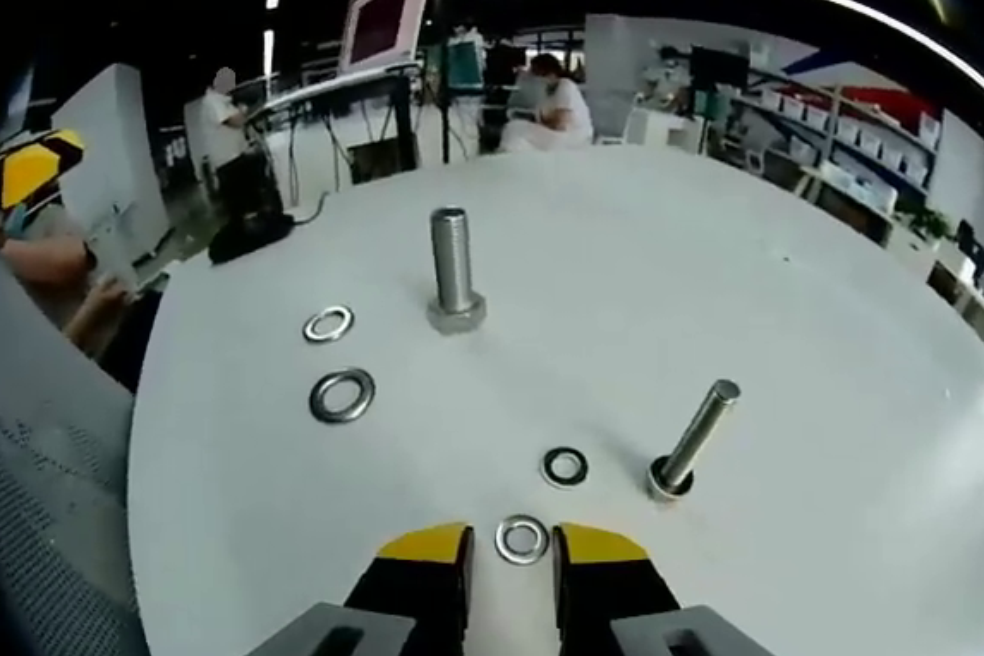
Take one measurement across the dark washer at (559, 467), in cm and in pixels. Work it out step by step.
Physical span ≈ 1.9 cm
Opposite edges: (541, 467), (588, 467)
Apparent span = 588 - 541 = 47 px
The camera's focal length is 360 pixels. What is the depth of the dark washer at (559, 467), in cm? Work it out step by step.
Distance from the camera = focal length · physical span / apparent span = 360 · 1.9 / 47 = 14.6 cm
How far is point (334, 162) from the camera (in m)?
1.552
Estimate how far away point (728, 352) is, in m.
0.190
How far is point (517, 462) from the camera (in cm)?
14.4
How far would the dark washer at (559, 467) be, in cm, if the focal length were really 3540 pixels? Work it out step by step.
Distance from the camera = focal length · physical span / apparent span = 3540 · 1.9 / 47 = 143.1 cm
